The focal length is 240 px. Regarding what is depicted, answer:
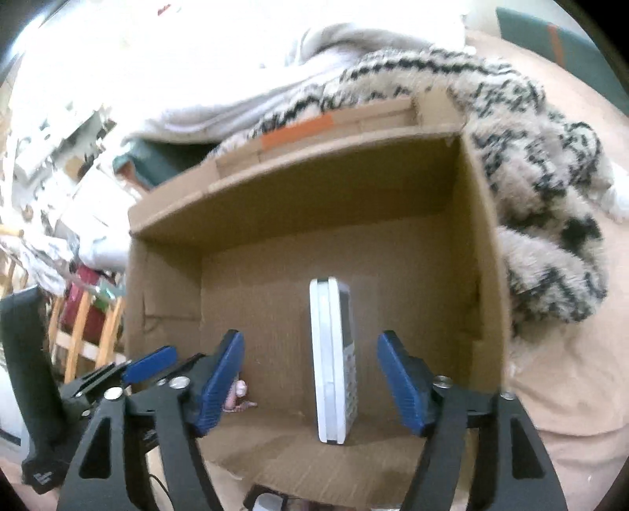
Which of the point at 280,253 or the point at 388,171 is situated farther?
the point at 280,253

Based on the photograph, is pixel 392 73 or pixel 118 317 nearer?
pixel 392 73

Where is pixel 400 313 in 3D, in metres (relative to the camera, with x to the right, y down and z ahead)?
(0.069, 0.032, 0.181)

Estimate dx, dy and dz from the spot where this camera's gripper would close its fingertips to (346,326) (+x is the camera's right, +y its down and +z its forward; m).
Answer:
(0.023, 0.002, 0.042)

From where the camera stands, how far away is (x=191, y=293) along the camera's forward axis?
0.853 feet

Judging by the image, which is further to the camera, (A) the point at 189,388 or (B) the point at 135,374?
(B) the point at 135,374

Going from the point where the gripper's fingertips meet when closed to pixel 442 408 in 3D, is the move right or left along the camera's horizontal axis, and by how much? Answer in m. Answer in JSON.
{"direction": "right", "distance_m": 0.039}

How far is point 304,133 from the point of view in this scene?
26.6 cm

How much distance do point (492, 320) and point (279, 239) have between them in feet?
0.65

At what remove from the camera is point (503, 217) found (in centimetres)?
14.6

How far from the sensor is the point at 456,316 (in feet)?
0.53

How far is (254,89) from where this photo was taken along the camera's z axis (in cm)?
37.7

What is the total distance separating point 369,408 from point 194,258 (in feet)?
0.81

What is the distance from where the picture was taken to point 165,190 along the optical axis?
23.5 centimetres

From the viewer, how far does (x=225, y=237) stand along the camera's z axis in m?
0.23

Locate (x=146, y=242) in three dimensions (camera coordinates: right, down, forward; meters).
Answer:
(-0.172, -0.032, 0.207)

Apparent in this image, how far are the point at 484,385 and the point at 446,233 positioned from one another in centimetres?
12.4

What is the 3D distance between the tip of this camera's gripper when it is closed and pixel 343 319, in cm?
4.0

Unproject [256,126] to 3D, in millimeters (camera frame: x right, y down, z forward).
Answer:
(-90, -233, 327)

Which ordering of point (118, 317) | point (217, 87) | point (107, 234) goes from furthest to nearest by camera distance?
point (107, 234) > point (118, 317) > point (217, 87)

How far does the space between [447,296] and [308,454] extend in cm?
15.6

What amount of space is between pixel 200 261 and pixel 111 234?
5.924 feet

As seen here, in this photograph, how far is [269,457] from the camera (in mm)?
129

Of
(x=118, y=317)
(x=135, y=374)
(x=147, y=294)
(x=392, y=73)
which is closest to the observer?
(x=135, y=374)

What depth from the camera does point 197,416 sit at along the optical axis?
0.06 m

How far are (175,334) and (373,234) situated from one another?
22.8cm

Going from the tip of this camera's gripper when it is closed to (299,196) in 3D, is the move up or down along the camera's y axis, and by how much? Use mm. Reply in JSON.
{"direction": "up", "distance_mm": 88}
